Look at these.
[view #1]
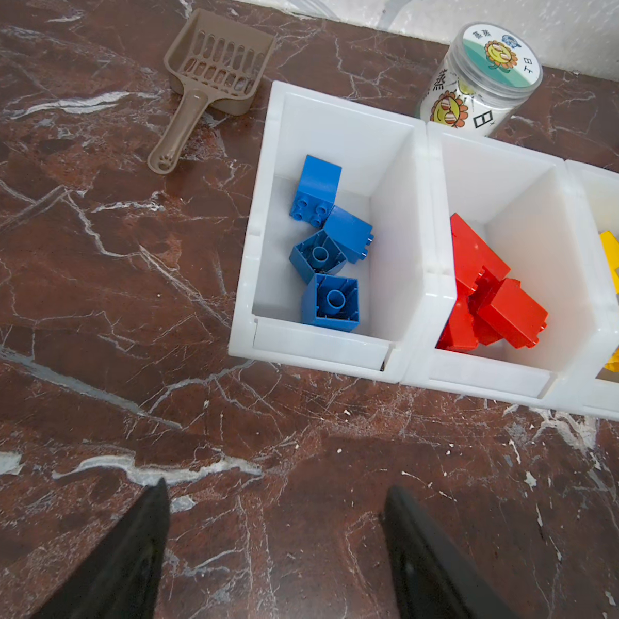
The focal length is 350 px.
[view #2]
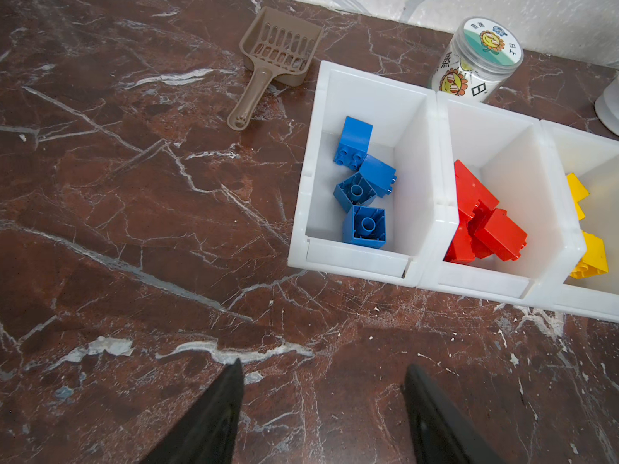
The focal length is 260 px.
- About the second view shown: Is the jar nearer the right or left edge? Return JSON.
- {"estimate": "right"}
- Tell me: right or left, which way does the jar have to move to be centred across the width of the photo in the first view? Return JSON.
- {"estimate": "left"}
